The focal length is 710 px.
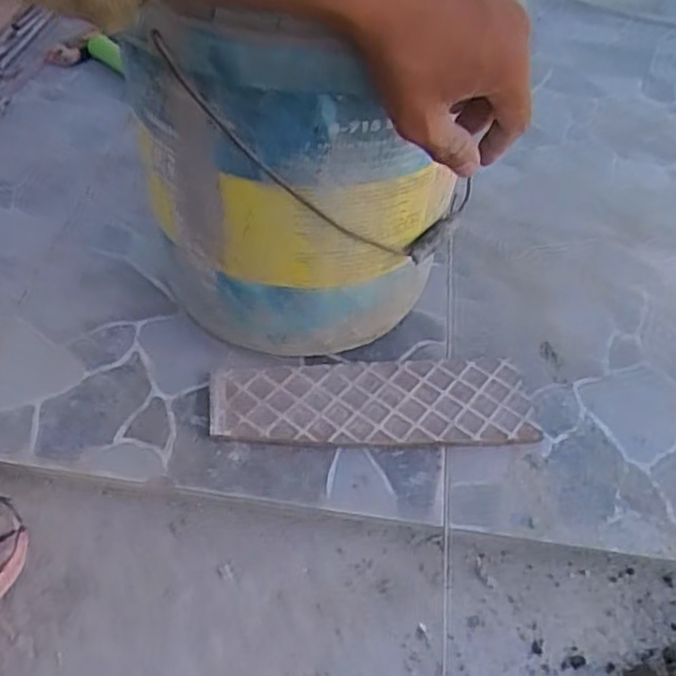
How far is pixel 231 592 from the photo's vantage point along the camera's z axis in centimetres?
52.2

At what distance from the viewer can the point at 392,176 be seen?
522 mm

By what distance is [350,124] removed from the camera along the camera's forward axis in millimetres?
471

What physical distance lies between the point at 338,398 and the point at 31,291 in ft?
1.076

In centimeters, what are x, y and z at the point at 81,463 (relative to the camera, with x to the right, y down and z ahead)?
(-20.1, 9.9, 56.2)

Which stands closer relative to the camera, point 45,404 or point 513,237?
point 45,404

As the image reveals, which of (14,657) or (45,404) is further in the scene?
(45,404)

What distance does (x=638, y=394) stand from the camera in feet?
2.168

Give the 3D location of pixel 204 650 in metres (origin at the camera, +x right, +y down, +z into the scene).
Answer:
(-0.092, 0.216, 0.494)

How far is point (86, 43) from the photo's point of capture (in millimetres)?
1034

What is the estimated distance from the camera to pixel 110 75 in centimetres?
103.0

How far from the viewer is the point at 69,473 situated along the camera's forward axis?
55.9 cm

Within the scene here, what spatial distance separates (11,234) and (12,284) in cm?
8.6

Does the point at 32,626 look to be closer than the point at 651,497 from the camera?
Yes

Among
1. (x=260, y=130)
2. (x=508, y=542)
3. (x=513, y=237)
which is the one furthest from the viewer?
(x=513, y=237)

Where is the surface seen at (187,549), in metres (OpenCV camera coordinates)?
(-0.113, 0.159, 0.537)

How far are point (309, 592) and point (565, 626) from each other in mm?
190

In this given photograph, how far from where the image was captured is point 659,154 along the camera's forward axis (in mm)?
958

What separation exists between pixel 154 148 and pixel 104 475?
25.8 centimetres

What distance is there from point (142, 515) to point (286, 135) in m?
0.305

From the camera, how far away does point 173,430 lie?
59.1 centimetres

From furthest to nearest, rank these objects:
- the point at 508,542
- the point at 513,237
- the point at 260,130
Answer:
the point at 513,237, the point at 508,542, the point at 260,130

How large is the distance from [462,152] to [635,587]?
36.2 cm
